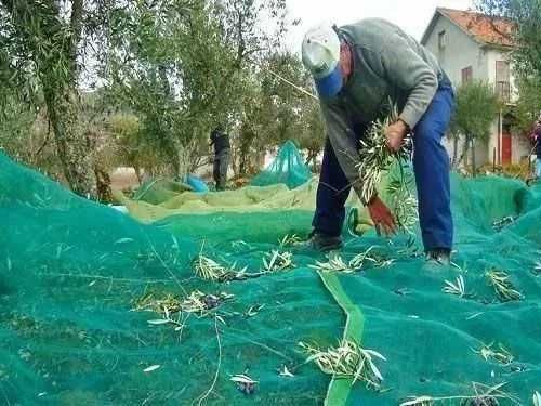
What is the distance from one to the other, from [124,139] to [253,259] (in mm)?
26428

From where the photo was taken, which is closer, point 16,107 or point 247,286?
point 247,286

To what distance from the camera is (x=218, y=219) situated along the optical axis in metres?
4.84

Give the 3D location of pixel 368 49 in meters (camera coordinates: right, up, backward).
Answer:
(0.51, 0.80, -3.78)

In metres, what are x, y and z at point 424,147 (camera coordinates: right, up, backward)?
(0.80, 0.28, -3.72)

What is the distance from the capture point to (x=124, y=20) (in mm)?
7425

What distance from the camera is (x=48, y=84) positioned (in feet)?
24.2

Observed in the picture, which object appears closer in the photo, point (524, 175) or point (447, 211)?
point (447, 211)

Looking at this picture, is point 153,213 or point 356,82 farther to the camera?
point 153,213

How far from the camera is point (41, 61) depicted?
704 centimetres

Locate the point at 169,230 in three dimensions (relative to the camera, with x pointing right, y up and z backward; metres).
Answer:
(-0.58, -0.16, -4.20)

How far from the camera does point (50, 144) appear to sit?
42.3 ft

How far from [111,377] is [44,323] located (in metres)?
0.37

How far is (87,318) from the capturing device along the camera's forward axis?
8.37 feet

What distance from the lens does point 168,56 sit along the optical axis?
8057mm

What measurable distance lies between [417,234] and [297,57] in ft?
56.7

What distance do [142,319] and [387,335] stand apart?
2.90 ft

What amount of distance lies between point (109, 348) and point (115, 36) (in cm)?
565

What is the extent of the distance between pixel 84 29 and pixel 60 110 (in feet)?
3.07

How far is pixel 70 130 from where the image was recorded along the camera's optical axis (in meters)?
8.21

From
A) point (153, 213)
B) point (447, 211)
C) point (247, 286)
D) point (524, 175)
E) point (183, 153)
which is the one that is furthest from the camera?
point (524, 175)

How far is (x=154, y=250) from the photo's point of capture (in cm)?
322

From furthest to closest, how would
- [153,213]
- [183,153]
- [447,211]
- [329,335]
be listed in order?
[183,153] > [153,213] > [447,211] > [329,335]
